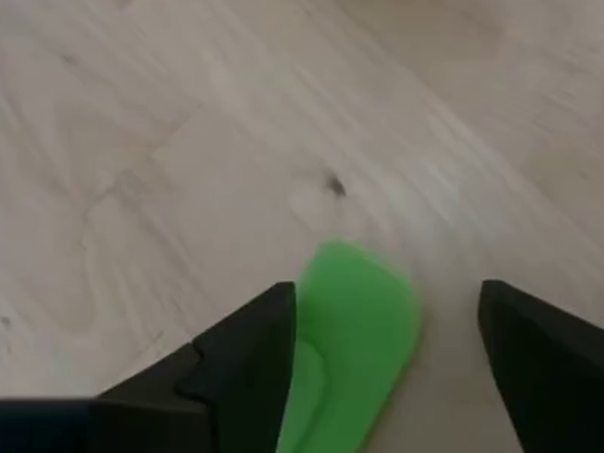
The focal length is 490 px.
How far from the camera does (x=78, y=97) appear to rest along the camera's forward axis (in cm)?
15.2

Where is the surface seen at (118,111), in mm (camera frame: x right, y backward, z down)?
(-54, -147, -34)

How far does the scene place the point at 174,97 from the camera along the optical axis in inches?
5.58

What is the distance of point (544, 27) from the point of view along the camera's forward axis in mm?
114

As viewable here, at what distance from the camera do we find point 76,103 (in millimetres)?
152

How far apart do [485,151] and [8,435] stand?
0.105 m

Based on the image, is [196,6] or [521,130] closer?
[521,130]

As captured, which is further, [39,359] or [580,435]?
[39,359]

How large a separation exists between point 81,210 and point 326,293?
0.077 metres

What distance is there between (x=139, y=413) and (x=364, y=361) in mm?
75

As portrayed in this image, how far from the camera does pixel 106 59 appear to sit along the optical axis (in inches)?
5.97

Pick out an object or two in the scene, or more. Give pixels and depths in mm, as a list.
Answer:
- green utensil [346,343]: 113 mm

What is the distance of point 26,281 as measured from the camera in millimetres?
145

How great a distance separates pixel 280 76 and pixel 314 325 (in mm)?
67

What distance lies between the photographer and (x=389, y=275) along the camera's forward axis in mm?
113

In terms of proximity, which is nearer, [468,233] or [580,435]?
[580,435]

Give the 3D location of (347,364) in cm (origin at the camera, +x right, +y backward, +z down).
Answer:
(1.1, -11.2, 3.2)

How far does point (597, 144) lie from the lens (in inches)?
4.15
